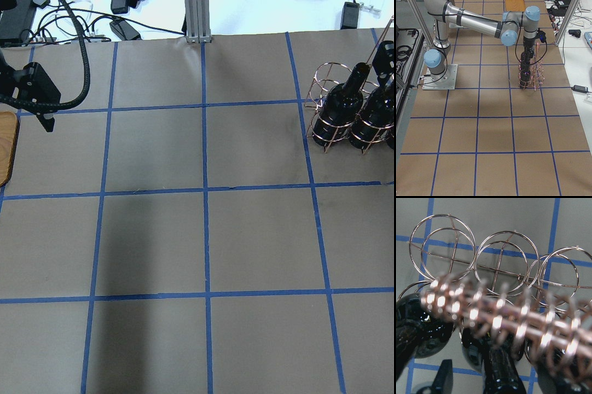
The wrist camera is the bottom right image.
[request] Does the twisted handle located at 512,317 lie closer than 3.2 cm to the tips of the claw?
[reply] no
